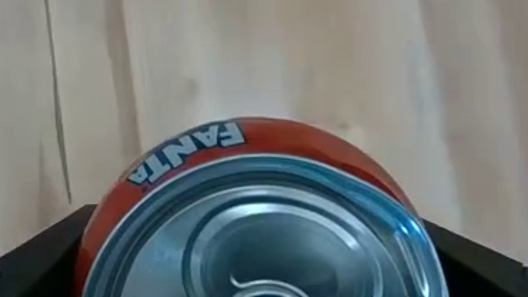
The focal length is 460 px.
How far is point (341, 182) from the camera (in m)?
0.073
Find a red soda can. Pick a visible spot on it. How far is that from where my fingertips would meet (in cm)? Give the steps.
Where the fingertips would meet: at (245, 227), depth ~ 11.0 cm
Red soda can: at (260, 283), depth ~ 7.4 cm
Ahead = object depth - fingertip depth = 7.4 - 11.0 = -3.6 cm
Right of the fingertips ~ -0.1 cm
Down from the fingertips ~ 0.3 cm
Straight-line distance = sqrt(ahead**2 + right**2 + down**2) = sqrt((-3.6)**2 + (-0.1)**2 + 0.3**2) = 3.6 cm
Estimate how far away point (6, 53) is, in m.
0.271
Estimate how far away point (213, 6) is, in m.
0.276
